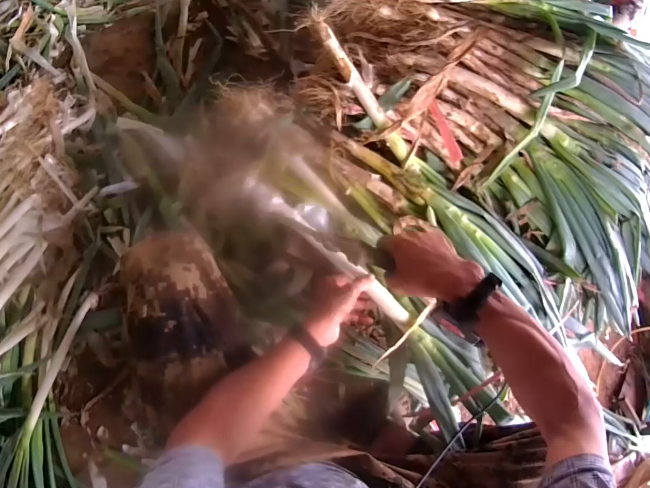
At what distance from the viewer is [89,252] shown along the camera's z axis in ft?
2.373

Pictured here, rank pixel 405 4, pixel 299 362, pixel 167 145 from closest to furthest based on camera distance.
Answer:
pixel 299 362 < pixel 405 4 < pixel 167 145

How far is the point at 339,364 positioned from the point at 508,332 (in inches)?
20.86

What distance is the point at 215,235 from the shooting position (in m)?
0.807

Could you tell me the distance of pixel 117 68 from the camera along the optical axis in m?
0.880

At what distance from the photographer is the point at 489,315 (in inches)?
15.20

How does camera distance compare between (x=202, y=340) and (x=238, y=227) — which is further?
(x=238, y=227)

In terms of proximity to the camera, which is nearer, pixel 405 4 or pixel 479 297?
pixel 479 297

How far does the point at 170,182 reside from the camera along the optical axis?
2.658ft

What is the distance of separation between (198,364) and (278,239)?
460 millimetres

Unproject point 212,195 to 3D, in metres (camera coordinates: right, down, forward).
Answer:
(-0.245, -0.103, 0.806)

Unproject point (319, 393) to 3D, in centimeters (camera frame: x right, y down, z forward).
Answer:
(-0.9, 36.0, 87.3)

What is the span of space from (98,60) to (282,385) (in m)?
1.013

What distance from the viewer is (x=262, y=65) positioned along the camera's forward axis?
1037 mm

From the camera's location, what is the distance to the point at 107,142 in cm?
77.4

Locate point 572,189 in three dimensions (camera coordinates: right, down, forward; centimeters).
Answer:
(46.7, -8.6, 60.6)

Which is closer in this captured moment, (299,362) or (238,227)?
(299,362)

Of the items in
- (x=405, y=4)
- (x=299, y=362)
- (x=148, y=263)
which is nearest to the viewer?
(x=148, y=263)

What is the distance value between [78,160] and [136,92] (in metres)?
0.240

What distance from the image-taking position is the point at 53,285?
0.674 metres

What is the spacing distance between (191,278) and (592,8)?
100.3cm

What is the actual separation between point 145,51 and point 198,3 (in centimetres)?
24.4

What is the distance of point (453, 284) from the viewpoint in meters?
0.414
